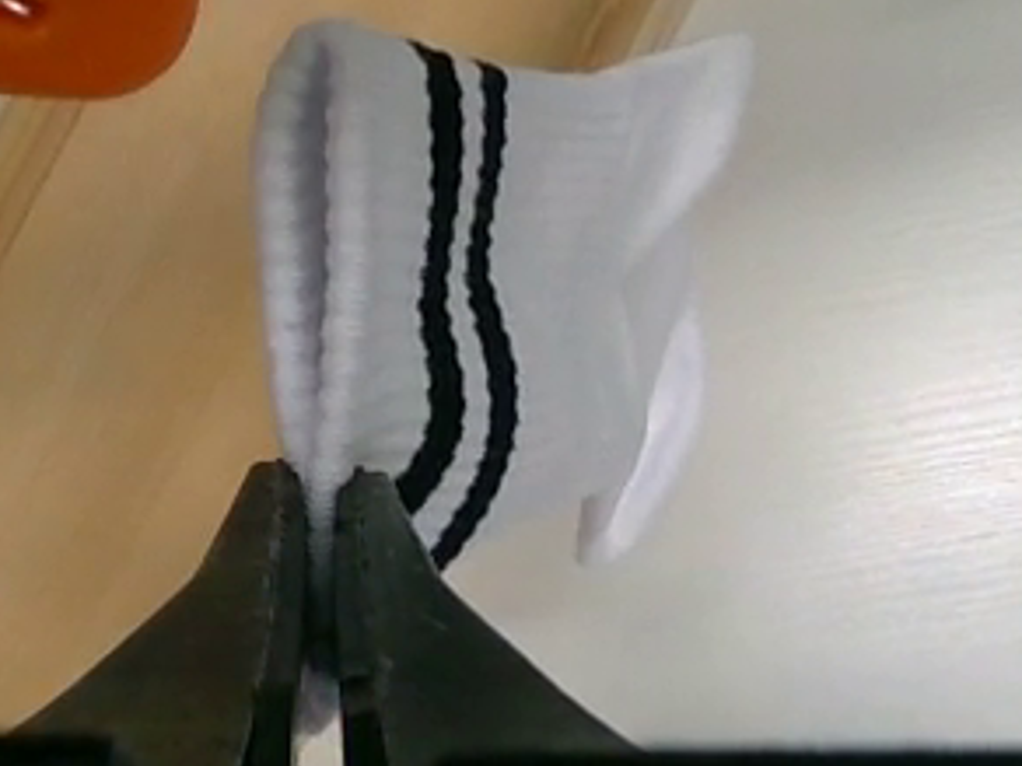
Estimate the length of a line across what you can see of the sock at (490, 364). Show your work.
Physical size ≈ 5.9 cm
Edge pixels: (483, 530), (504, 68)
Size in pixels = sqrt((504 - 483)^2 + (530 - 68)^2) = 462 px
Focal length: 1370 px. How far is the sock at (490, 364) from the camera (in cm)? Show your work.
Distance = focal length * physical size / size in pixels = 1370 * 5.9 / 462 = 17.5 cm
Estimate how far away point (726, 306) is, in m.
0.488
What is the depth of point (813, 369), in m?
0.474
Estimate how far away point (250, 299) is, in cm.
54.7
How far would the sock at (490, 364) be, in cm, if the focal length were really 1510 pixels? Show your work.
Distance = focal length * physical size / size in pixels = 1510 * 5.9 / 462 = 19.3 cm
